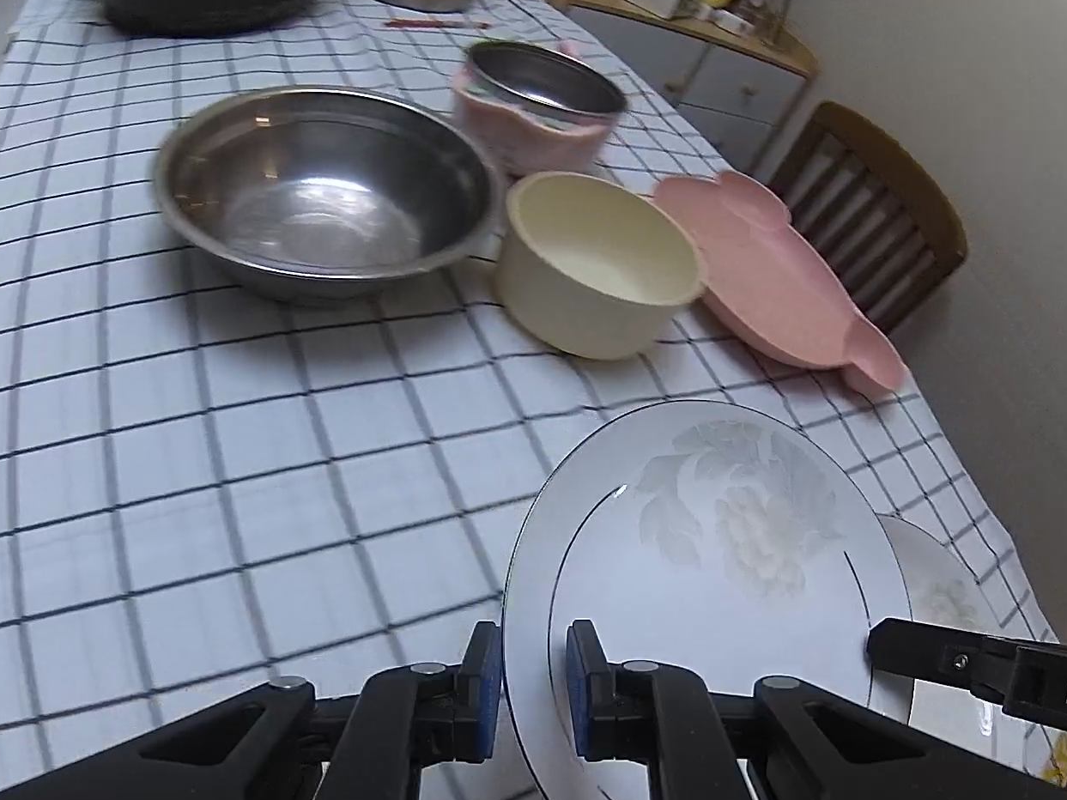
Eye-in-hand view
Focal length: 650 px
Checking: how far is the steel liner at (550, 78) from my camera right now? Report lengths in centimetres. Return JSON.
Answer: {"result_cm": 42.3}
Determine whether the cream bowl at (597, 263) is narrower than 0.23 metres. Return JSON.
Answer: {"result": true}
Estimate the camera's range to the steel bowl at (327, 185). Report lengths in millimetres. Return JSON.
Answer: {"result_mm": 340}
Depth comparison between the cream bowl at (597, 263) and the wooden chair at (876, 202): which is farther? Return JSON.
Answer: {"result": "wooden chair"}
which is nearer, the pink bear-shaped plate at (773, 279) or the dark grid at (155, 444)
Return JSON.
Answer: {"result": "dark grid"}
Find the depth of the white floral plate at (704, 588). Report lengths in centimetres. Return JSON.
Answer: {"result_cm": 17.9}
